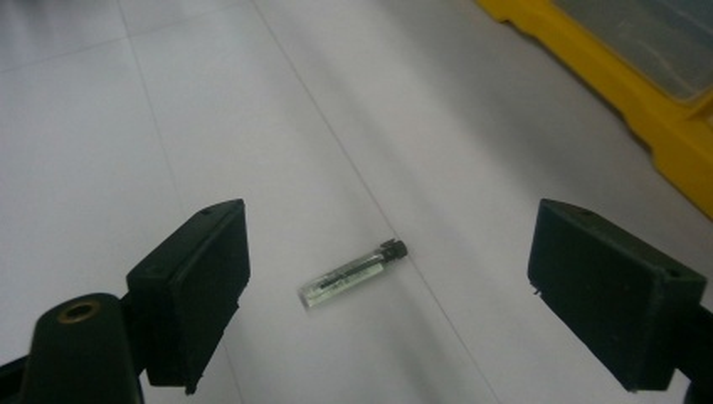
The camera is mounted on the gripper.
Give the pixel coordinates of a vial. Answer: 353,273
